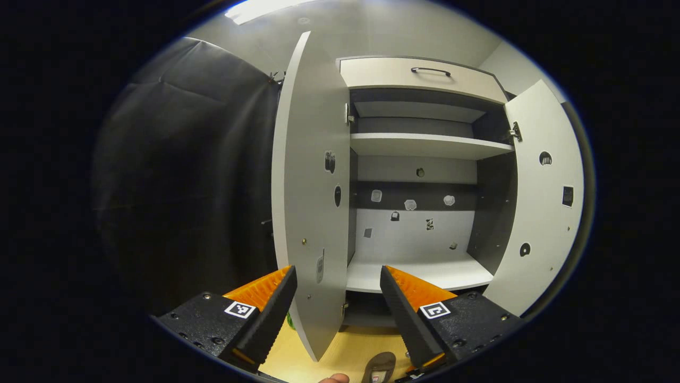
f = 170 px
The camera sees the surface at [321, 307] at a depth of 22.2 cm.
The camera sees the surface at [416, 234] at a depth of 57.3 cm.
The camera sees the surface at [409, 223] at a depth of 57.5 cm.
